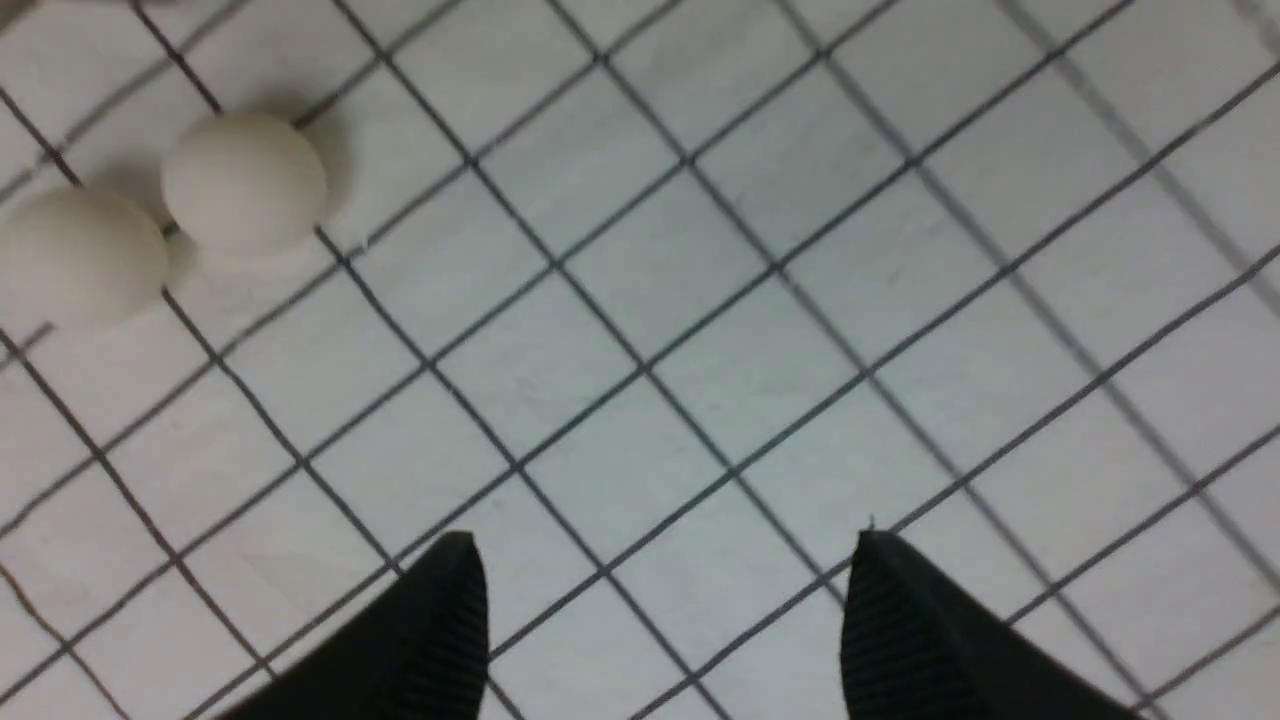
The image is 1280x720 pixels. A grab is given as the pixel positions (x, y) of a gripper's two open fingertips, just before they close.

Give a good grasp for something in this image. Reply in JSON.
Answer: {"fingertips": [[232, 293], [301, 90]]}

